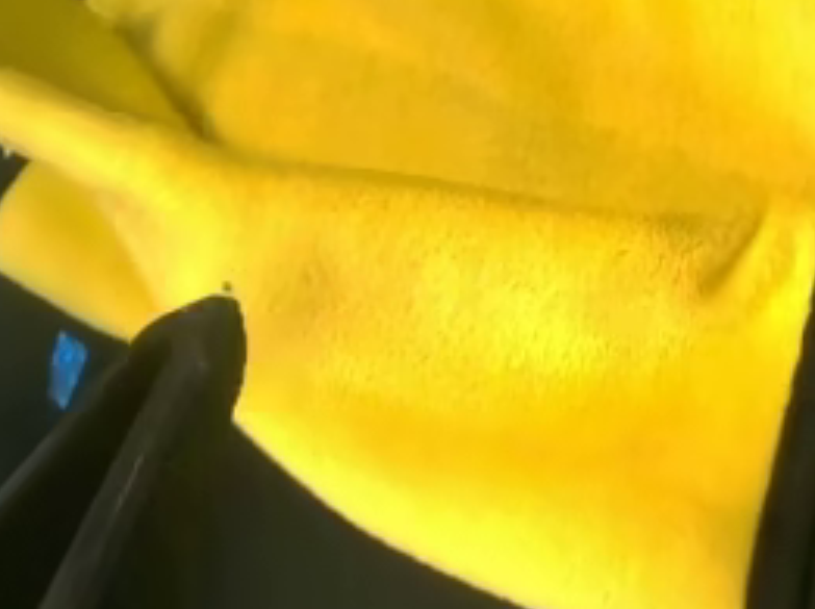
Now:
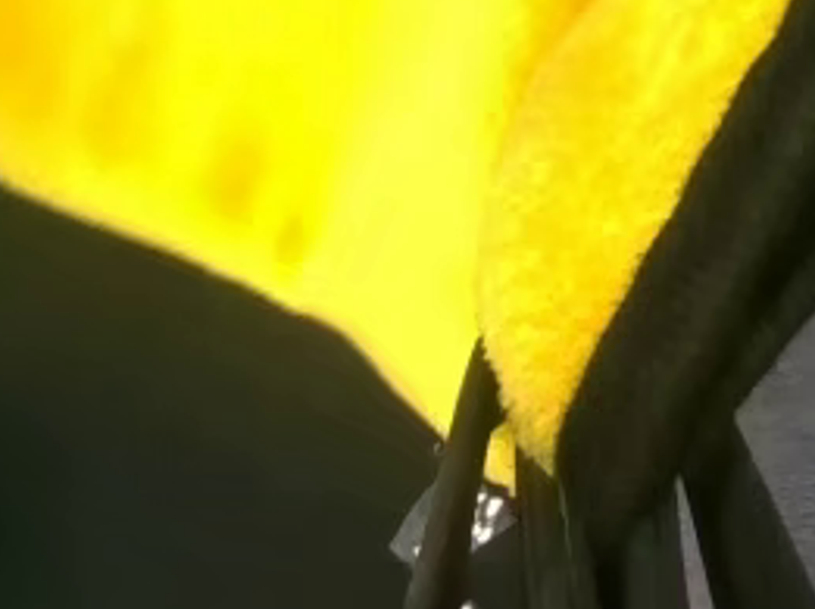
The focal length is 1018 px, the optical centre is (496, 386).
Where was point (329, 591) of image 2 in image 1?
out of view
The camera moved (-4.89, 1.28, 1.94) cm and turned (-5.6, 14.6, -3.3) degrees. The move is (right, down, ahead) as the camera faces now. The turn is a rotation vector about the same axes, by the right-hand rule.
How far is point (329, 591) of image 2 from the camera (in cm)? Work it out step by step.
In image 1: out of view, so can't triangulate
Depth by eye: about 25.4 cm
